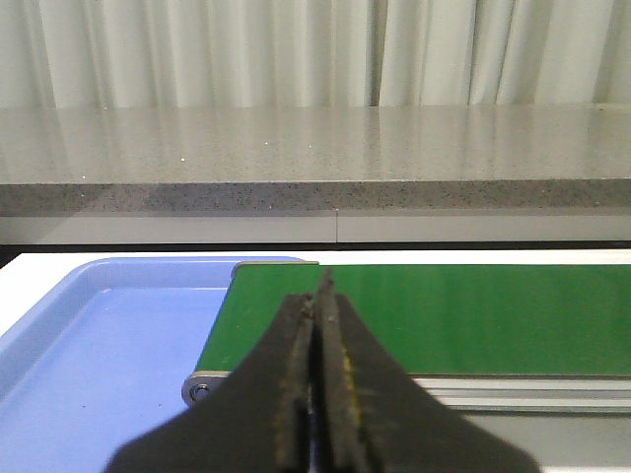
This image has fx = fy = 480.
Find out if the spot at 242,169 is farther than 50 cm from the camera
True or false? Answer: True
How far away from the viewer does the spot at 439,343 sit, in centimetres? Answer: 33 cm
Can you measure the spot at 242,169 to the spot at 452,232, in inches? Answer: 11 in
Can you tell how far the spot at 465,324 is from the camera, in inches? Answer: 14 in
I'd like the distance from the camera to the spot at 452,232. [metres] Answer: 0.63 m
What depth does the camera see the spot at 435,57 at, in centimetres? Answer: 114 cm
